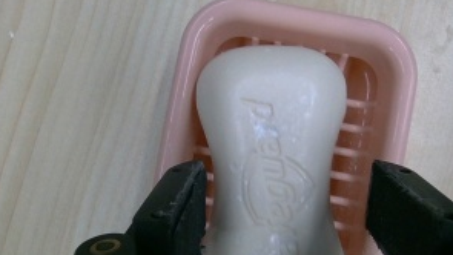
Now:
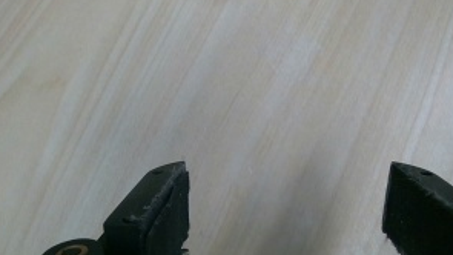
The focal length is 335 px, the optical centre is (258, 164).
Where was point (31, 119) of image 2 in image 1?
out of view
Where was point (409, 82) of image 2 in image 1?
out of view
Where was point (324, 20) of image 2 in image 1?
out of view
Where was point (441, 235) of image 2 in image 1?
on the gripper
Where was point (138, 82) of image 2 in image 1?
out of view
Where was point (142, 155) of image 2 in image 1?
out of view
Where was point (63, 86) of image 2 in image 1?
out of view
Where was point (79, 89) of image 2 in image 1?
out of view
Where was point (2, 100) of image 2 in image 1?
out of view
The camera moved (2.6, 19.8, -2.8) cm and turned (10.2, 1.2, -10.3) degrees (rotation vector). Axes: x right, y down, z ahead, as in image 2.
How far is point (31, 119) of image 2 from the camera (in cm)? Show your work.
In image 1: out of view, so can't triangulate
Estimated depth ≈ 15.1 cm
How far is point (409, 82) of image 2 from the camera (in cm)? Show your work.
In image 1: out of view, so can't triangulate
Estimated depth ≈ 15.8 cm
